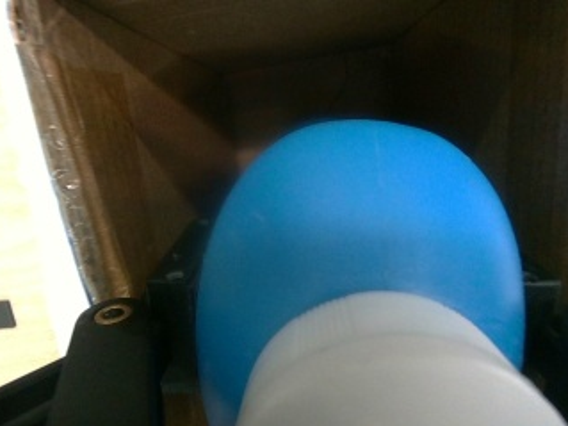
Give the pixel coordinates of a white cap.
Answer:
[399,375]

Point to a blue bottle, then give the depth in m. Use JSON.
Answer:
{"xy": [358, 241], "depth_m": 0.065}

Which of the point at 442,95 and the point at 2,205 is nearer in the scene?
the point at 442,95

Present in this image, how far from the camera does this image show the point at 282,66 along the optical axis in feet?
0.692

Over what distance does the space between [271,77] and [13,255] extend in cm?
21.9

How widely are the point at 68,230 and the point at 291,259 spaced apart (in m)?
0.043

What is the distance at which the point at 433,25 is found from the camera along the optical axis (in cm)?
13.7

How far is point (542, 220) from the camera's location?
72 millimetres

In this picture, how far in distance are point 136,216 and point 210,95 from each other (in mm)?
102

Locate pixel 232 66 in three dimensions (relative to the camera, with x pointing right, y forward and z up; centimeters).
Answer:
(-2.5, 19.0, 7.2)

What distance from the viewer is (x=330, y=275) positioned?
65mm

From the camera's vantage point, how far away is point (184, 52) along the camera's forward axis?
0.137 metres

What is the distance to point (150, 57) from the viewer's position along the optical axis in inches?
4.34

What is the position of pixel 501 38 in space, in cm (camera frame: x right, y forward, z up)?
(5.3, 9.3, 4.3)

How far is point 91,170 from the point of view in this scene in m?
0.075

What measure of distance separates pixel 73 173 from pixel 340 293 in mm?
53

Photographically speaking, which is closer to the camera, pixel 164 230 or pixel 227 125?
pixel 164 230

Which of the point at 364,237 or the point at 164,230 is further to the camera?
the point at 164,230

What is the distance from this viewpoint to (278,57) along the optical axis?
0.609 ft
